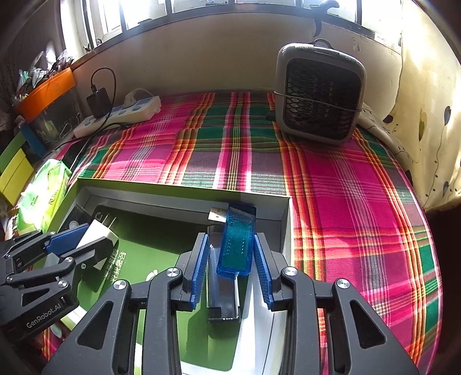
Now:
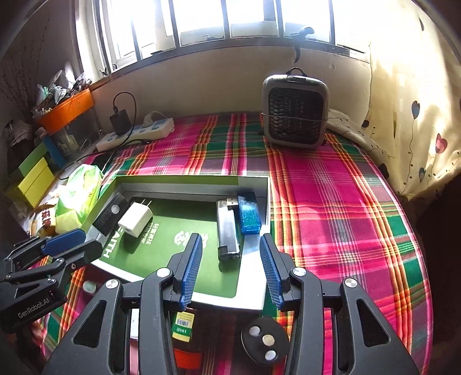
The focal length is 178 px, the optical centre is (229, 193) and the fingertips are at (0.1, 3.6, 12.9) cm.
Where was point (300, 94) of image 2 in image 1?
[330, 71]
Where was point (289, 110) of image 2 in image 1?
[313, 91]
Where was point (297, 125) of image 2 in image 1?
[322, 112]
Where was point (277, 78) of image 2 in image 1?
[300, 47]
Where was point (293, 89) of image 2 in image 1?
[321, 64]
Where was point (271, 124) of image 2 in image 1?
[287, 108]
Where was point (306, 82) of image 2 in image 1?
[339, 57]
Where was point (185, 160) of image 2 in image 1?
[168, 152]
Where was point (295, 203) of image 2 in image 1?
[321, 232]
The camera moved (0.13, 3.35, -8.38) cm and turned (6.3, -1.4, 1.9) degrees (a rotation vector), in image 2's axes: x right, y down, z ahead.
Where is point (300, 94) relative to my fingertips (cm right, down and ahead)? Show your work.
In image 1: (330, 71)
Lens distortion: too large to triangulate
Depth by eye ≈ 23.8 cm
Right of the camera ≈ 11.5 cm
Down from the camera ≈ -16.0 cm
Offset = (right, down, depth) - fingertips = (11.5, -16.0, 23.8) - (0.1, 3.6, 12.9) = (11.4, -19.6, 10.9) cm
Would closing now pinch that exact spot? no
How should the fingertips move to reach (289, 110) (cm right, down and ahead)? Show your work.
In image 1: (313, 91)
Lens distortion: too large to triangulate
Depth by eye ≈ 26.5 cm
Right of the camera ≈ 10.1 cm
Down from the camera ≈ -14.0 cm
Offset = (right, down, depth) - fingertips = (10.1, -14.0, 26.5) - (0.1, 3.6, 12.9) = (10.0, -17.6, 13.6) cm
Would closing now pinch that exact spot? no
